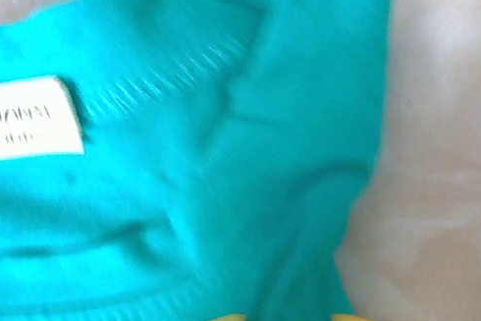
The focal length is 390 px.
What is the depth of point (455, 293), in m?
0.102
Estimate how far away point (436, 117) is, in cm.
10.3
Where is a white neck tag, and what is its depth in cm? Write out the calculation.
Position in the image: (25, 116)
Opposite edges: (22, 79), (28, 156)
Size in pixels = sqrt((28 - 22)**2 + (156 - 79)**2) = 77 px
Physical size ~ 2.6 cm
Depth = focal length * physical size / size in pixels = 390 * 2.6 / 77 = 13.2 cm
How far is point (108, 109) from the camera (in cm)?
12.1
